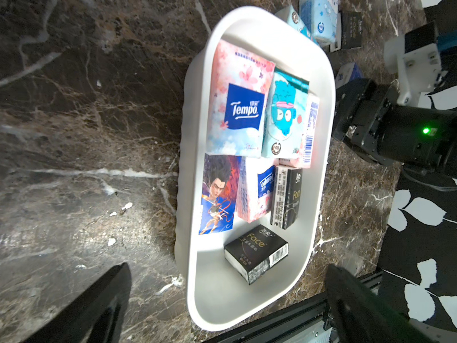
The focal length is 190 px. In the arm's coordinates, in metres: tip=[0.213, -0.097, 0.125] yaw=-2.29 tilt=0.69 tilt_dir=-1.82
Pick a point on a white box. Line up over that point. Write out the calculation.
White box: at (222, 300)
Spot straight below the gripper: (193, 236)
Offset right in the picture ~ 0.036 m
Offset up in the picture ~ -0.082 m
Picture right, in the arm's axes = (cos(yaw), sin(yaw)) = (cos(-2.29), sin(-2.29)) = (-0.659, -0.752)
Picture up, in the arm's axes = (-sin(yaw), cos(yaw)) = (0.752, -0.659)
Move = offset right * picture right + offset up * picture up = 0.036 * (-0.659, -0.752) + (-0.082) * (0.752, -0.659) = (-0.085, 0.027) m
Goal = tip + move = (0.213, -0.097) + (-0.085, 0.027) = (0.128, -0.070) m
Length of the move = sqrt((-0.085)**2 + 0.027**2) = 0.089 m
Lined up to begin with (within 0.02 m)? 0.089 >= 0.02, so no
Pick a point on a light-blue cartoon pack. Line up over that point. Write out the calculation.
Light-blue cartoon pack: at (287, 98)
Spot straight below the gripper: (193, 236)
Offset right in the picture ~ 0.093 m
Offset up in the picture ~ 0.092 m
Picture right, in the arm's axes = (cos(yaw), sin(yaw)) = (cos(-2.29), sin(-2.29)) = (-0.659, -0.752)
Picture up, in the arm's axes = (-sin(yaw), cos(yaw)) = (0.752, -0.659)
Move = offset right * picture right + offset up * picture up = 0.093 * (-0.659, -0.752) + 0.092 * (0.752, -0.659) = (0.008, -0.131) m
Goal = tip + move = (0.213, -0.097) + (0.008, -0.131) = (0.221, -0.228) m
Length of the move = sqrt(0.008**2 + (-0.131)**2) = 0.131 m
Lined up to begin with (within 0.02 m)? 0.131 >= 0.02, so no
